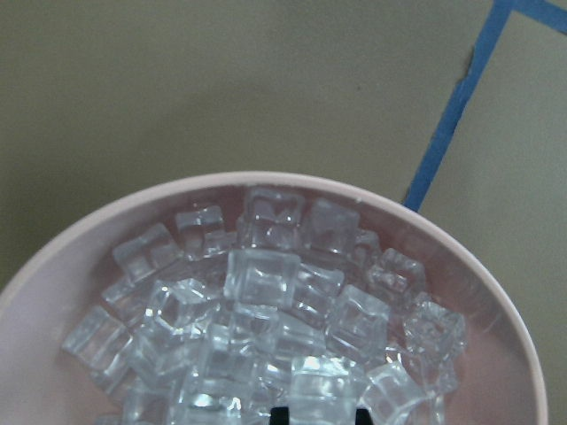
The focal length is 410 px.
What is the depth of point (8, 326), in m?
0.134
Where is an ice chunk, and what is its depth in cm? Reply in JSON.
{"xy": [260, 274], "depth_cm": 16.0}
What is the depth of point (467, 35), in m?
0.207
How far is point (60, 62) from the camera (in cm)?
20.4
